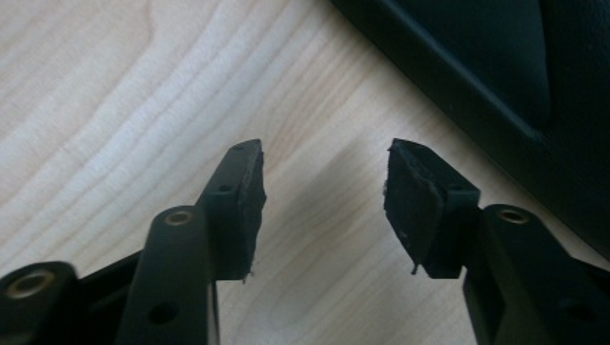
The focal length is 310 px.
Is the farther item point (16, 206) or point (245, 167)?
point (16, 206)

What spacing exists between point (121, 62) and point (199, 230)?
96mm

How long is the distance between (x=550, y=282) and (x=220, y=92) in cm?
11.7

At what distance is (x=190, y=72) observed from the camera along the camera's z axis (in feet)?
0.41

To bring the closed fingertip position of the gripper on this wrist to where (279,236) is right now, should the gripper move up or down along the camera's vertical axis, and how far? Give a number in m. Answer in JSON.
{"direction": "down", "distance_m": 0.030}

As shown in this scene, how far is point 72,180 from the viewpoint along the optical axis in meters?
0.13

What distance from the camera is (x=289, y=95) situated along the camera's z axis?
0.13 m

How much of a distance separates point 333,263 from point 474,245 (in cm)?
6.2

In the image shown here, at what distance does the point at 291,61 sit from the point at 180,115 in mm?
50

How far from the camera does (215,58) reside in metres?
0.13

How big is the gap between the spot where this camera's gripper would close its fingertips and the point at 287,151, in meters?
0.02

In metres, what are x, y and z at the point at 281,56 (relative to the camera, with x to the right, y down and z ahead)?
(-0.010, -0.047, 0.126)

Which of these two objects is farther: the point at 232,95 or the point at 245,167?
the point at 232,95

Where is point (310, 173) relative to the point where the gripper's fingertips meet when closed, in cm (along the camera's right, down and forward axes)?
(-0.3, 0.5, 1.8)

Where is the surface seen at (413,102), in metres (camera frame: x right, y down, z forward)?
(0.044, -0.028, 0.126)

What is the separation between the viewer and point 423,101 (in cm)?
12.6

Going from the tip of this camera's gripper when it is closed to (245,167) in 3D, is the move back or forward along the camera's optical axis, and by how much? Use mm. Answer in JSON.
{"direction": "back", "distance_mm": 20}

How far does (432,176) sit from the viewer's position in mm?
81

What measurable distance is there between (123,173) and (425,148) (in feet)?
0.38

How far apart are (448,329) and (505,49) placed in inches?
4.44

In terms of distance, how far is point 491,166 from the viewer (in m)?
0.13

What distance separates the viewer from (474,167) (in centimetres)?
12.6

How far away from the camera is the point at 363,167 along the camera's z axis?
126 mm

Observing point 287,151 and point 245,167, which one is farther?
point 287,151

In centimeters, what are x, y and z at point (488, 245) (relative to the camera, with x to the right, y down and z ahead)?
(4.0, 1.6, 6.8)
